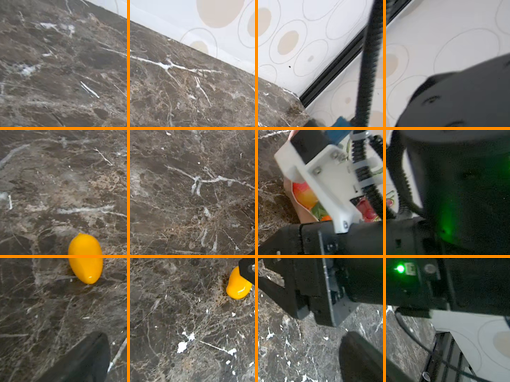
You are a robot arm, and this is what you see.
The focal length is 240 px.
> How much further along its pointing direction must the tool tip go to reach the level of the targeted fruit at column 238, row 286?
137 mm
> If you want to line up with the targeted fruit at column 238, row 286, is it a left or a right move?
Right
